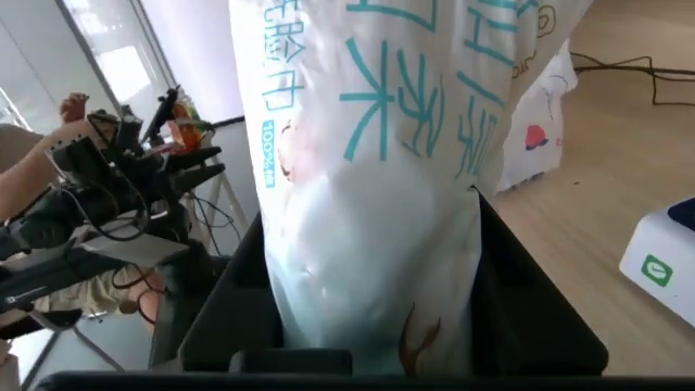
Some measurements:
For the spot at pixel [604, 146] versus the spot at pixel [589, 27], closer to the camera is the spot at pixel [604, 146].
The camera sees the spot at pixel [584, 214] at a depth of 326 millimeters.
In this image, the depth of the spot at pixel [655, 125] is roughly 422 millimeters.
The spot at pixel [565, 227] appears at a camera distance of 319 millimeters.
